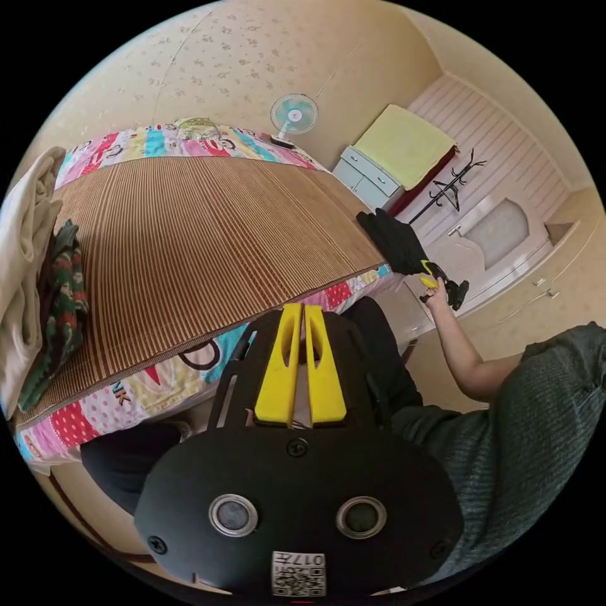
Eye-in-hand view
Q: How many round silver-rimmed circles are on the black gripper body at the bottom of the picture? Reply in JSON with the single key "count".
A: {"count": 2}
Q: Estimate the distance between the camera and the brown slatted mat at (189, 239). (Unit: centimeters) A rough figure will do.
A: around 37 cm
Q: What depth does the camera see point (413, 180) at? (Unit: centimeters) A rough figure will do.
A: around 153 cm
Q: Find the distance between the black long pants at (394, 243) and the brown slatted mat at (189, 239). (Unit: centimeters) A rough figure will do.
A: around 87 cm
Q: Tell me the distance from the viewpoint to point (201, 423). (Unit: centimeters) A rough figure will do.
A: around 68 cm
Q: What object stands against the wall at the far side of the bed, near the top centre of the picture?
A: It is a small electric fan with pale blue-green blades.
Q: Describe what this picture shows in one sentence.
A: A fisheye view of a bedroom shows a gripper with yellow jaws in front of a bed covered by a brown striped mat, with folded clothes on the left and a person on the right using another gripper to hold a black garment.
